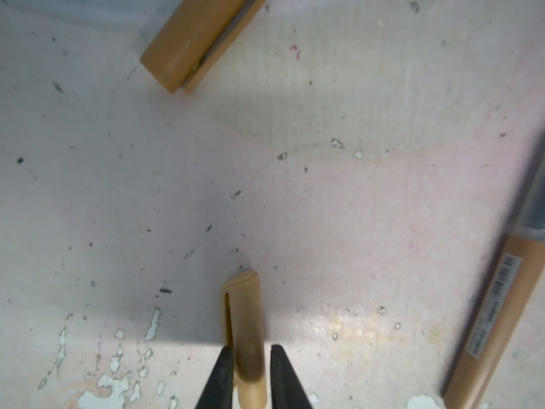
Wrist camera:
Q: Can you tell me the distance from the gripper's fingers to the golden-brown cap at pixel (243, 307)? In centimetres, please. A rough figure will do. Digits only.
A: 2
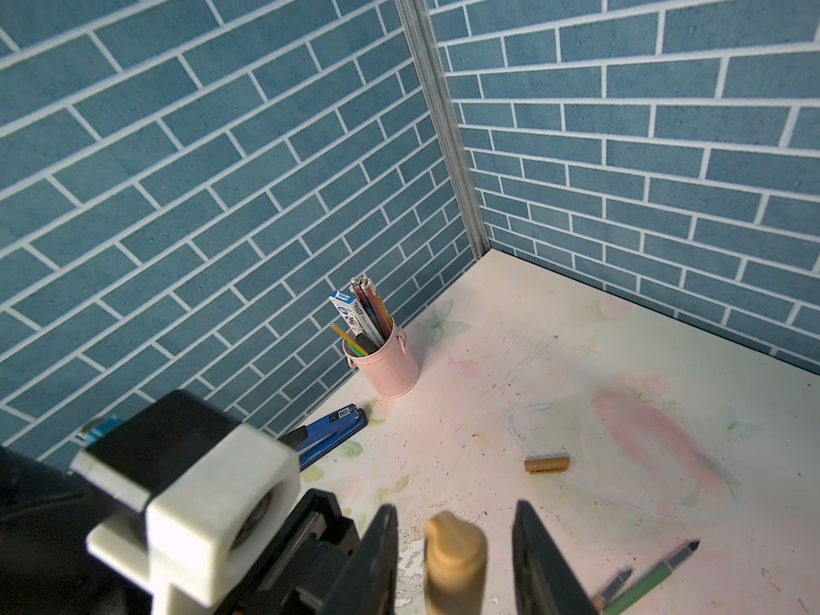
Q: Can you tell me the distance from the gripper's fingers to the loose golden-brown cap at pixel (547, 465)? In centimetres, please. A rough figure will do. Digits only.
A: 40
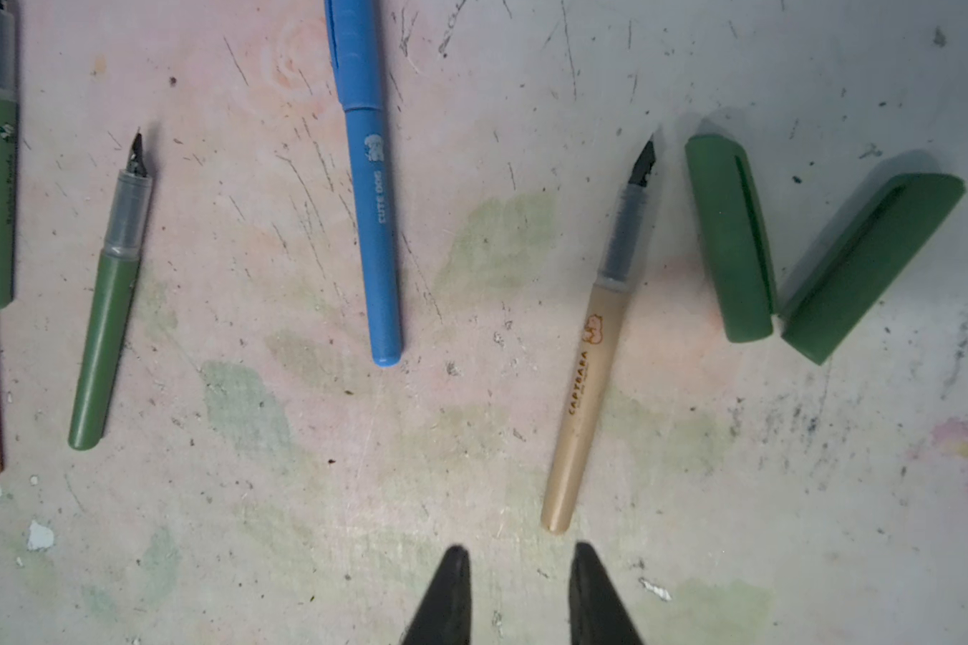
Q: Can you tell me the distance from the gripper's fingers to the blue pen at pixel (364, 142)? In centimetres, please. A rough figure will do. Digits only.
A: 12
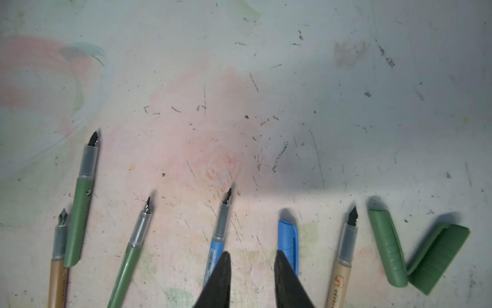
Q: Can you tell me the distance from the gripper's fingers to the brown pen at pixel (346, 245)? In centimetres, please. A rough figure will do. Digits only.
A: 9
